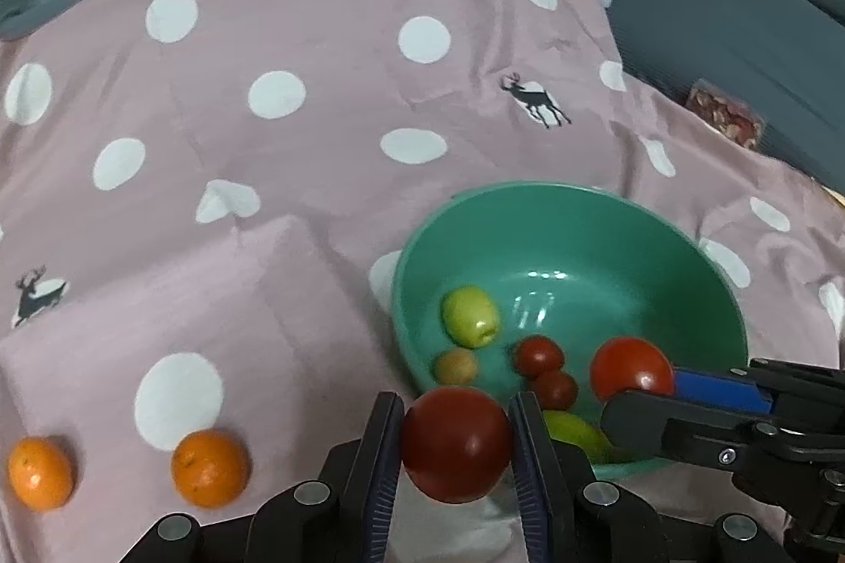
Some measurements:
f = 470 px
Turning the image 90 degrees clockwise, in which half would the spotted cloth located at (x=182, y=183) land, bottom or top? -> Top.
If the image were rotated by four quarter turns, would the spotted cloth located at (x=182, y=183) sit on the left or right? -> Left.
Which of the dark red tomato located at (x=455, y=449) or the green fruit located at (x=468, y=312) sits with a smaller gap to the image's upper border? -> The green fruit.
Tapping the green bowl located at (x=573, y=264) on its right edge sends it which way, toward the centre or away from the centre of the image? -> Toward the centre.
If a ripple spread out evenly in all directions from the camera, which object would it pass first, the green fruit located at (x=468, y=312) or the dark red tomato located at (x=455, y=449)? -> The dark red tomato.
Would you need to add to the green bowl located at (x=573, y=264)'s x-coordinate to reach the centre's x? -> No.
